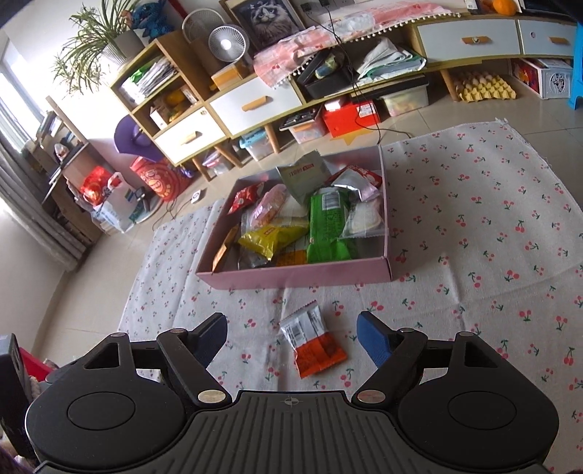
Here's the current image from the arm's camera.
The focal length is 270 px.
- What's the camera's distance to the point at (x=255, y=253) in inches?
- ~13.8 inches.
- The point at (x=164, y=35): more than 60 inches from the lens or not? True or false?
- False.
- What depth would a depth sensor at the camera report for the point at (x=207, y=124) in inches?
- ~44.0 inches.
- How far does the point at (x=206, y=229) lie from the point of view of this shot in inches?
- ~19.7 inches.
